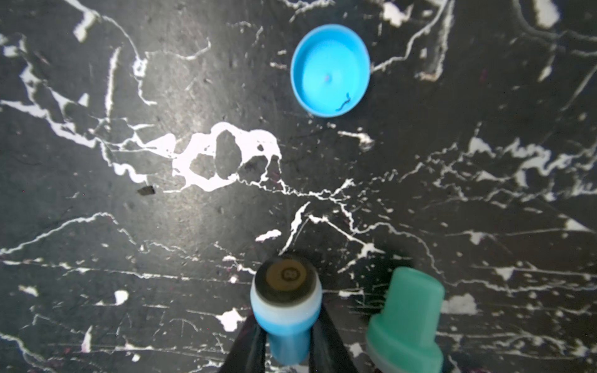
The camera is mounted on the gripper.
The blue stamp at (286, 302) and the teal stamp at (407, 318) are 4.6 centimetres apart.
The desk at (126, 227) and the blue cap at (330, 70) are 10.2 centimetres apart.
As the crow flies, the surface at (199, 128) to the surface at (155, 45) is 3.1 centimetres.
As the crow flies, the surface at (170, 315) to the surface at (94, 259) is 4.1 centimetres.
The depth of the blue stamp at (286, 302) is 7.0 centimetres.
